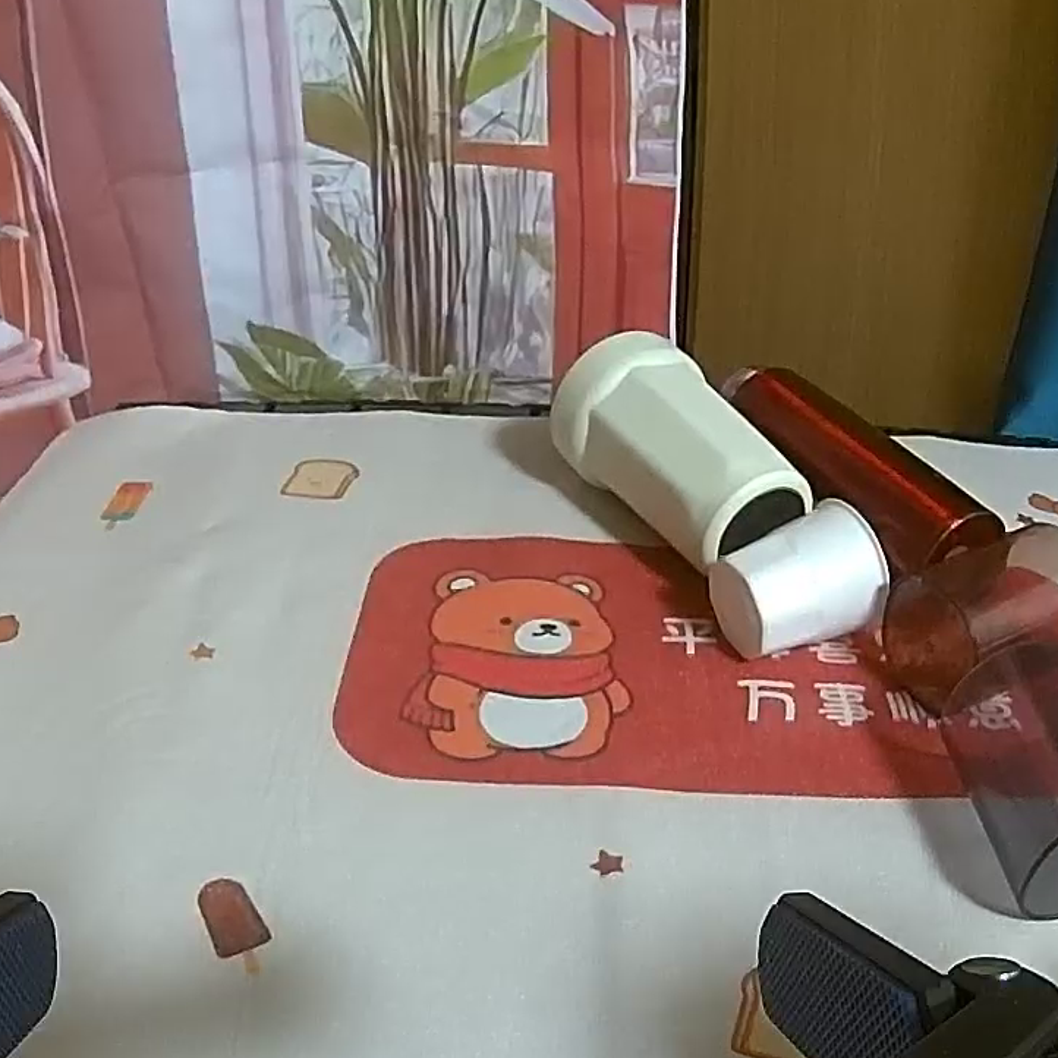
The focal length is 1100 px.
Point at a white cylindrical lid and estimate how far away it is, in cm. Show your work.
Location: (815, 581)
Endpoints: (773, 532), (826, 639)
Span in pixels = sqrt((826 - 773)^2 + (639 - 532)^2) = 119 px
Physical span: about 5.4 cm
Distance from the camera = focal length * physical span / span in pixels = 1100 * 5.4 / 119 = 49.9 cm
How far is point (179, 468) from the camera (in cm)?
66.0
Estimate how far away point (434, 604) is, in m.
0.54
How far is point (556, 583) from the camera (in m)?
0.55
